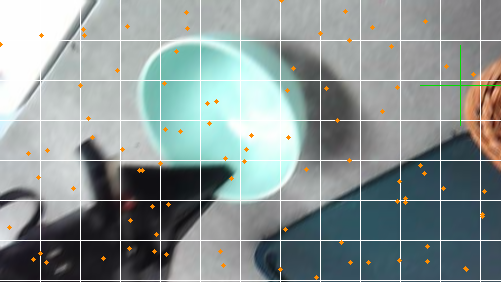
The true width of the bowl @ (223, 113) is 12.0 centimeters.
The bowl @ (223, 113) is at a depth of 41.5 centimeters.
